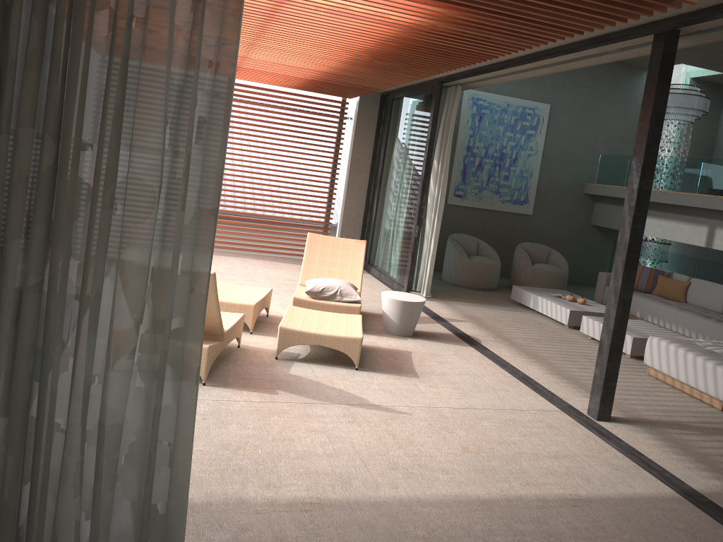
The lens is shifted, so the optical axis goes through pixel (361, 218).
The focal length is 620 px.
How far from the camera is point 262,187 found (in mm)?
14171

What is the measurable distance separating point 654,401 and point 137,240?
16.6ft

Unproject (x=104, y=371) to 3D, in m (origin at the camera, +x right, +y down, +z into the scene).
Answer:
(-0.81, 0.48, 1.96)

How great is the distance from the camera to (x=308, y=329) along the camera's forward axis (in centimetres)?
513

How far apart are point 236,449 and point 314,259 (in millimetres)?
3733

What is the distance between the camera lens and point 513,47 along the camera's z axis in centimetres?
502

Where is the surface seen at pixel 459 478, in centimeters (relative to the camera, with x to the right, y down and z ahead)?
(55, 147, 353)

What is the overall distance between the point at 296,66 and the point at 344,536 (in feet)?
19.4

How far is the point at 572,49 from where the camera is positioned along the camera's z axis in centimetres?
541

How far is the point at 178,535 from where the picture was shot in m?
1.95

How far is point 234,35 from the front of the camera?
1.83 metres

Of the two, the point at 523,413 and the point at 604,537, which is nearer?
the point at 604,537

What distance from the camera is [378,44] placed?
5.63m

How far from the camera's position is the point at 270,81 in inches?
377

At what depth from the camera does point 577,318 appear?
7891 millimetres

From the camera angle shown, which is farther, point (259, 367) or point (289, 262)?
point (289, 262)

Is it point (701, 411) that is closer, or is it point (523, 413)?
point (523, 413)

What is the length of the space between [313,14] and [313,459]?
129 inches

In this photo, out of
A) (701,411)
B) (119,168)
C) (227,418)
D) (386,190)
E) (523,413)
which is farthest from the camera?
(386,190)

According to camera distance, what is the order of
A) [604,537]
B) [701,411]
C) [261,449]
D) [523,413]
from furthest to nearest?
[701,411] > [523,413] > [261,449] > [604,537]

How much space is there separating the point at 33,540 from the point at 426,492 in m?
2.04

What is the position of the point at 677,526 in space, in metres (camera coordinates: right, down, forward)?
(1.69, 1.65, 3.34)

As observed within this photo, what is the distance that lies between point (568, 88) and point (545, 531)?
31.9 feet
